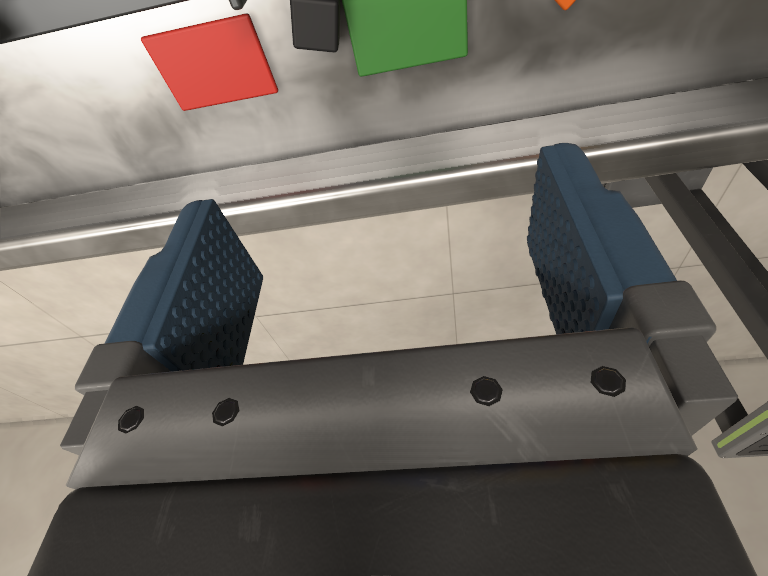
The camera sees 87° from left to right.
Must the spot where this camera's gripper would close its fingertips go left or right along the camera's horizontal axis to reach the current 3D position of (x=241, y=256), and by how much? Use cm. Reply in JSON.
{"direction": "left", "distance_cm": 4.6}

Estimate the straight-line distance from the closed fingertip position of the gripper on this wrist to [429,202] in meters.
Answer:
0.23

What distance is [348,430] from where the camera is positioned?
62 millimetres

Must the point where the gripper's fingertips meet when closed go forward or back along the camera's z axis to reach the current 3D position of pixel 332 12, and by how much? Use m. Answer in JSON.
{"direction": "forward", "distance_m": 0.154}

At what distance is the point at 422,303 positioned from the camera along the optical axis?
177.5 centimetres

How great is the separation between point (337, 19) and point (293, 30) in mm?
33

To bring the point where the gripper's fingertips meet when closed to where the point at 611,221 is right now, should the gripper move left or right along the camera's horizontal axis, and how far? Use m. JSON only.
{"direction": "right", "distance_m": 0.050}

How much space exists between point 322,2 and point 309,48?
0.03 m

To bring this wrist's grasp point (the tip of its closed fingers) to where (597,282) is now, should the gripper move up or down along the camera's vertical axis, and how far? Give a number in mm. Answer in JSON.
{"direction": "down", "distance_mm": 20}

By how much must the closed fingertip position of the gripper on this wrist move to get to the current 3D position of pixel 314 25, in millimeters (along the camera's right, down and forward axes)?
(-49, -168, 160)

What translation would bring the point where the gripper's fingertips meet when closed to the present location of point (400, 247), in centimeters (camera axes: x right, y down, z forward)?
(6.3, -13.0, 136.7)

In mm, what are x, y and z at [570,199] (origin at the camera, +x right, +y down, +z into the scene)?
(44, -21, 94)

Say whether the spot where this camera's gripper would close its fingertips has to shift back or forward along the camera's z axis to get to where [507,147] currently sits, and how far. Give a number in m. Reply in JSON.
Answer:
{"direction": "forward", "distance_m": 0.209}

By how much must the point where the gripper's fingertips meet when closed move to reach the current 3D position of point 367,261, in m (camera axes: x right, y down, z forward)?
(-0.063, -0.081, 1.426)

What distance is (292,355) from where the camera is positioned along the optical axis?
2.13 meters

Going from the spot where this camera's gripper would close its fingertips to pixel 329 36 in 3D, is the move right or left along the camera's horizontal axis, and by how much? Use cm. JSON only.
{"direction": "left", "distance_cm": 3.9}

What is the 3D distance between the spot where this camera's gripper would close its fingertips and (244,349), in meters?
0.06

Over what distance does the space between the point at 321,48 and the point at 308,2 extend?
3.0 centimetres

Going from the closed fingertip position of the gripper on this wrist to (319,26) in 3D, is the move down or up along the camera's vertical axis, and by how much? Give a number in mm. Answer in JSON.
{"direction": "up", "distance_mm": 168}

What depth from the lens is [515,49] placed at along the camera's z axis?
0.32 meters
